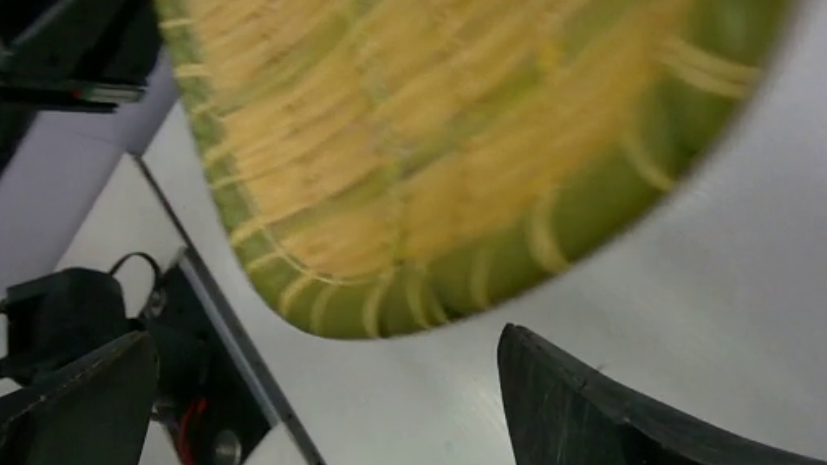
how far is the ribbed yellow-green oblong plate at pixel (449, 72) in front of gripper along the direction its pointing

3.2 centimeters

left or right of the gripper, the ribbed yellow-green oblong plate at pixel (449, 72)?

right

